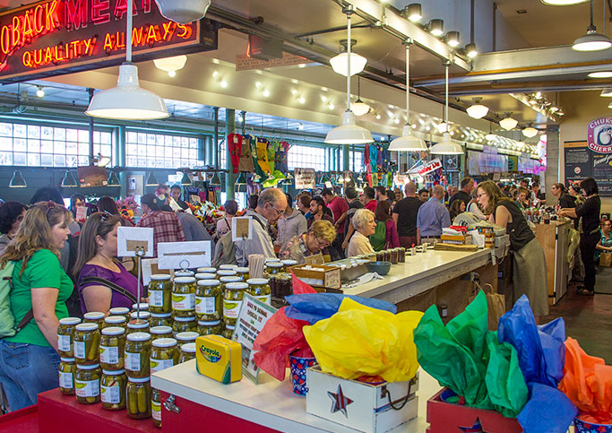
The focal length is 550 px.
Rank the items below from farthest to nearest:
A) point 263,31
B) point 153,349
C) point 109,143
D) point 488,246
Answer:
1. point 109,143
2. point 488,246
3. point 263,31
4. point 153,349

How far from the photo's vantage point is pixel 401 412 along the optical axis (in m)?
1.47

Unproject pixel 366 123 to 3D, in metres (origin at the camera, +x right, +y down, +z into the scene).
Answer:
(1.10, -1.69, 9.90)

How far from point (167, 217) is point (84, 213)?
105 inches

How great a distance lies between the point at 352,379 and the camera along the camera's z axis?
1428 millimetres

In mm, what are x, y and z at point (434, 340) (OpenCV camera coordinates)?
(299, 288, 1268)

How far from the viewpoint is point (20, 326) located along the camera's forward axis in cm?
286

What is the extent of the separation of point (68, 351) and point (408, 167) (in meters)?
14.9

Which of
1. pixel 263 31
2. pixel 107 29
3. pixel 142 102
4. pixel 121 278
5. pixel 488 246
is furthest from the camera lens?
pixel 488 246

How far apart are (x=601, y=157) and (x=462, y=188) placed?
15.7ft

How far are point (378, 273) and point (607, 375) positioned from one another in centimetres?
280

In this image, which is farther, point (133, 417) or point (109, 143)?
point (109, 143)

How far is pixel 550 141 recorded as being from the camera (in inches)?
553

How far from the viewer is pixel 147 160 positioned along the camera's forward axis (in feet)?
65.7

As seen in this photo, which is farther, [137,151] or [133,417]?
[137,151]

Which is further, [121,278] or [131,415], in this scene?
[121,278]

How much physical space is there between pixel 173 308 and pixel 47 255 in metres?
1.02

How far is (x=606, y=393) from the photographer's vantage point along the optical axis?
3.89ft

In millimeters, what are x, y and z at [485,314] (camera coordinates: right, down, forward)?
(427, 233, 1298)

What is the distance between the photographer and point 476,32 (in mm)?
7740

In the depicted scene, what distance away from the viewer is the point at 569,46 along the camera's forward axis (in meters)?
6.97

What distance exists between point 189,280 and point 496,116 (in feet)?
39.5

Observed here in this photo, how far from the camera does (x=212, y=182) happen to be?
10750 mm
